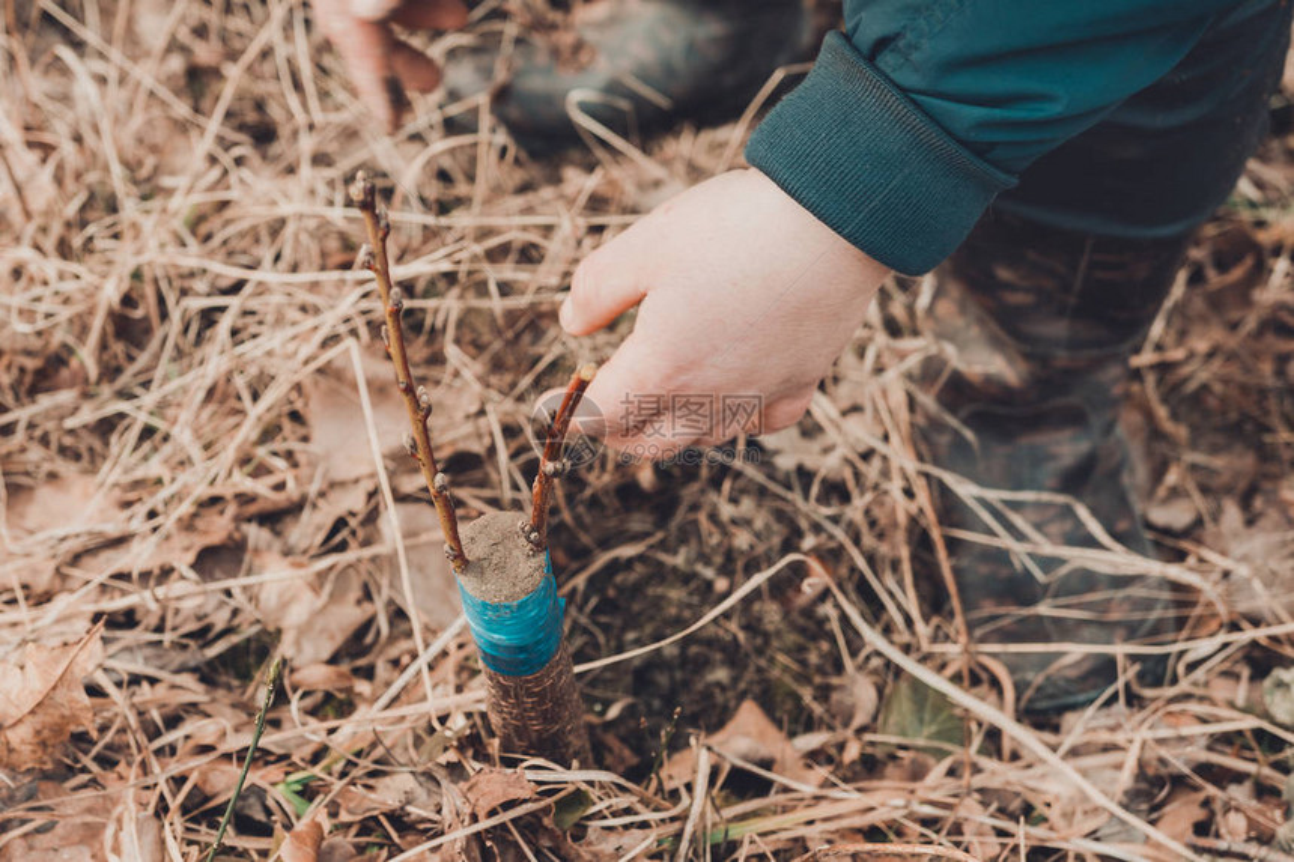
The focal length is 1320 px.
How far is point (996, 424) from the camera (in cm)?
79.6
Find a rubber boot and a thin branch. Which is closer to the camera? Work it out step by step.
Rubber boot: at (1047, 443), depth ~ 78.7 cm
Thin branch: at (402, 366), depth ~ 43.6 cm
Depths: 43.6 < 78.7
Closer to the camera: thin branch
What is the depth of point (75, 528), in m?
0.674
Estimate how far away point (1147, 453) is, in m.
0.845
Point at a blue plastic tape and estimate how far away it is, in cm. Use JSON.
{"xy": [518, 628], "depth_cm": 47.7}
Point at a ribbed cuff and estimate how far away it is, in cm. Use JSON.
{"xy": [873, 163], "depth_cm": 50.2}
